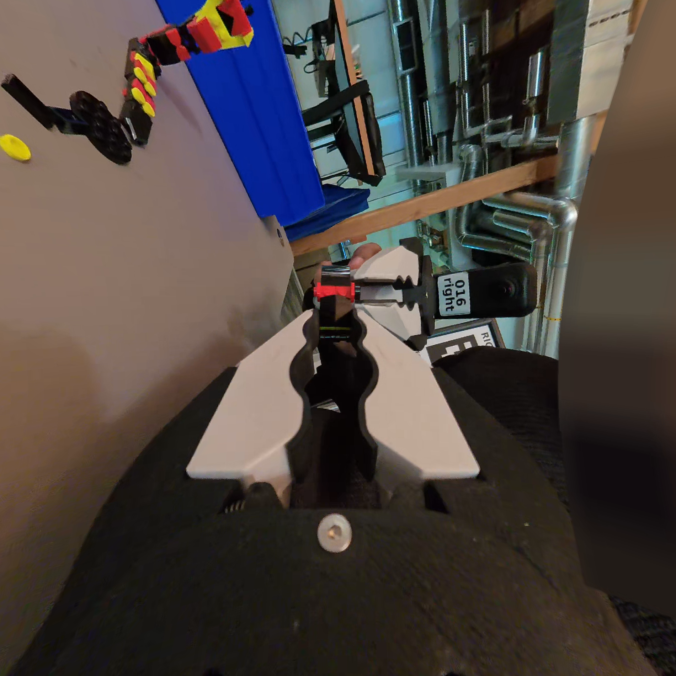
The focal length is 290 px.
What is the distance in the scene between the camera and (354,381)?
406 millimetres

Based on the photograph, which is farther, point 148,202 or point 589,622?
point 148,202

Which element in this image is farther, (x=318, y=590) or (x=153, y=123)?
(x=153, y=123)

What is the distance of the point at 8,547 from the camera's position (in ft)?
0.254

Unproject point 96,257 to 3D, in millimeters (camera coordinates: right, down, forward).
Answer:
(-109, -37, 131)

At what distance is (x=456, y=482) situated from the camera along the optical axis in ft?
0.204

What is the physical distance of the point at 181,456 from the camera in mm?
67

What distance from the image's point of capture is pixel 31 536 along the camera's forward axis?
83mm

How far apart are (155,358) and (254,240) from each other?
0.270 m

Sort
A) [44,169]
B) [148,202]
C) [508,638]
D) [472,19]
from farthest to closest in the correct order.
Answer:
[472,19], [148,202], [44,169], [508,638]

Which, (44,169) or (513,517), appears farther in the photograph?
(44,169)

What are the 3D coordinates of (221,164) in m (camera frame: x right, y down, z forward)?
(-0.134, -0.200, 0.332)

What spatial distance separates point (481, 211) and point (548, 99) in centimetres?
158.4

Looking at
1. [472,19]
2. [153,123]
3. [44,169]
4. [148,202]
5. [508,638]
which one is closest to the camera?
[508,638]

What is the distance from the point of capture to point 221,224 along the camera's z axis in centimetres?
28.3

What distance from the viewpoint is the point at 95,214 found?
13.6 cm

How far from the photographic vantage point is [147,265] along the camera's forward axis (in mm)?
162

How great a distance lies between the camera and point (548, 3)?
259.6 centimetres

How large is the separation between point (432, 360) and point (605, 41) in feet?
8.363

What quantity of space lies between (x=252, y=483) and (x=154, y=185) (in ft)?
0.688

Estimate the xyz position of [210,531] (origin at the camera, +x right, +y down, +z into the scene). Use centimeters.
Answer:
(-2.2, 3.4, 5.0)

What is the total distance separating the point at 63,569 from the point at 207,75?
424 mm

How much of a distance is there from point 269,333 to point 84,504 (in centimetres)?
24.3
